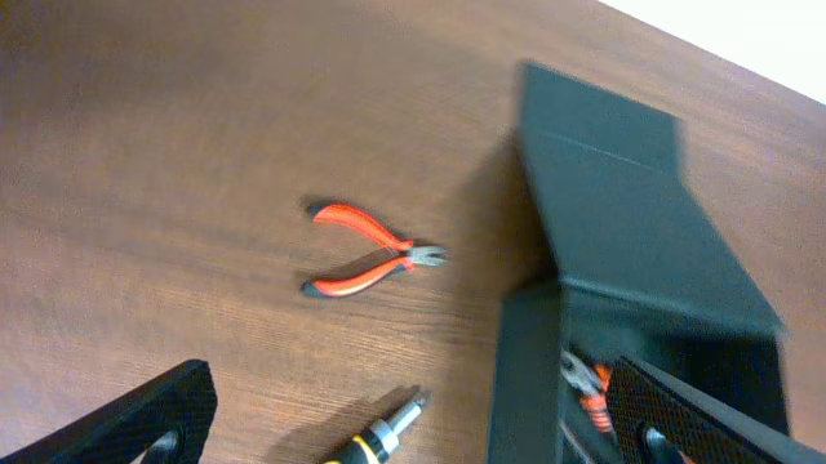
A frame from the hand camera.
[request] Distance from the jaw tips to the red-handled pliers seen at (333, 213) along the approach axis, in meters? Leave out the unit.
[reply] 0.214
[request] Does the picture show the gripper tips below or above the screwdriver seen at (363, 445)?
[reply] above
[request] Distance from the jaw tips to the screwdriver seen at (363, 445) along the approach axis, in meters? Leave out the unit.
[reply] 0.109
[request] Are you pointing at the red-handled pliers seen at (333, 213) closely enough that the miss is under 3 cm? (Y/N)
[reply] N
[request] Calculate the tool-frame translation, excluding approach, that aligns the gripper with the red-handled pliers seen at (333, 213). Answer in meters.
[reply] 0.059 to the left and 0.051 down
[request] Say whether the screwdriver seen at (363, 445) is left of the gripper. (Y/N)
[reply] Y
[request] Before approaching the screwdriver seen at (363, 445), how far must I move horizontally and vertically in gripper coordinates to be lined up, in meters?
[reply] 0.032 to the left and 0.167 down
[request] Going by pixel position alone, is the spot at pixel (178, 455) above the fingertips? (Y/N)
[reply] N
